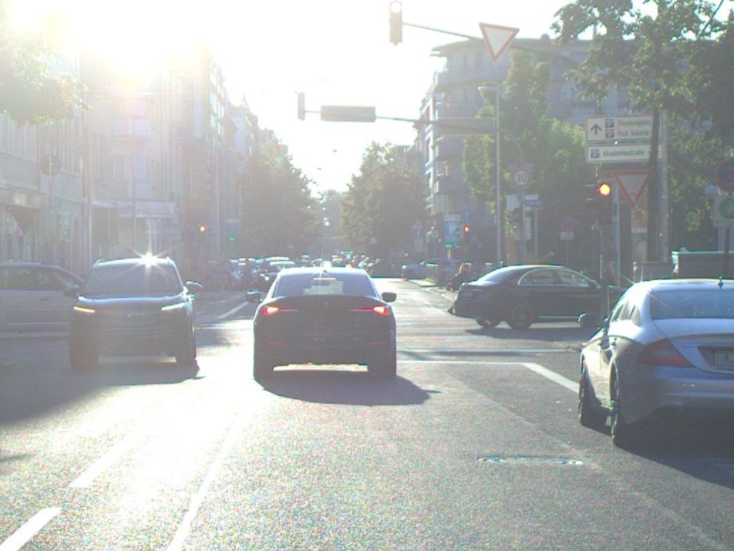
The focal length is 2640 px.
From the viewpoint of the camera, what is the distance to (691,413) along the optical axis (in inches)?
829

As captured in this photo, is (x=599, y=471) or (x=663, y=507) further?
(x=599, y=471)

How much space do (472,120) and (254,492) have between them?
62.0 metres

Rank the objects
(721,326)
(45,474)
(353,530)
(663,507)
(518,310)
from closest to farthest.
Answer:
(353,530), (663,507), (45,474), (721,326), (518,310)

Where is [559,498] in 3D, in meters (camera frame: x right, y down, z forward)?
(1.19, 1.37, 16.43)

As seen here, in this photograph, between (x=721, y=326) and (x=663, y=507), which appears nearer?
(x=663, y=507)

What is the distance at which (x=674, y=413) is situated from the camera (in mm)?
21058

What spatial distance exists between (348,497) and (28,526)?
2488 mm

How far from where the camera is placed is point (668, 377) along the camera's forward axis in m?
21.1

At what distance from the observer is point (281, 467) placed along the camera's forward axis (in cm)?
1810

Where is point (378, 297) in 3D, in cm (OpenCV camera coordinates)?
(14, 28, 3359)

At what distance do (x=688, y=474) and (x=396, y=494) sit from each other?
3220 mm

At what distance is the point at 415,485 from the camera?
16989mm

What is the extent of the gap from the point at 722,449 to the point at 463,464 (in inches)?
133

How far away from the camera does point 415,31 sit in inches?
1960

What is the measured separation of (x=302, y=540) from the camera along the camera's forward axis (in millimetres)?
13551

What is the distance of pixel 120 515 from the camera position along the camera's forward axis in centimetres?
1492

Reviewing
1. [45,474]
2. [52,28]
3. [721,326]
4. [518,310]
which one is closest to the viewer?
[45,474]

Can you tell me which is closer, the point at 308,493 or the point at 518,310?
the point at 308,493

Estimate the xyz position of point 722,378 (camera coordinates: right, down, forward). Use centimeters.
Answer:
(279, 80, 2076)

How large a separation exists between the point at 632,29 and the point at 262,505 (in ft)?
97.1

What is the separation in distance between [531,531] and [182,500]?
7.83 ft

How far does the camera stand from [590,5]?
45.4 metres
